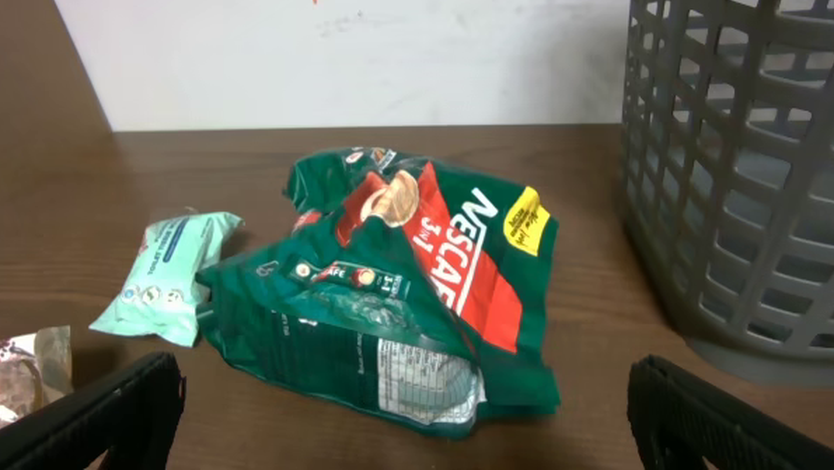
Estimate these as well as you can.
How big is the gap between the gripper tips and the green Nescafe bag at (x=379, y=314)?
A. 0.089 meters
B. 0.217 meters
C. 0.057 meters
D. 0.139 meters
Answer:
D. 0.139 meters
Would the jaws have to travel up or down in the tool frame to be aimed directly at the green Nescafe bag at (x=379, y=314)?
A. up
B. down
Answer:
B. down
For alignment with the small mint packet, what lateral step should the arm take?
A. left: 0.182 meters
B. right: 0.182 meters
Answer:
A. left: 0.182 meters
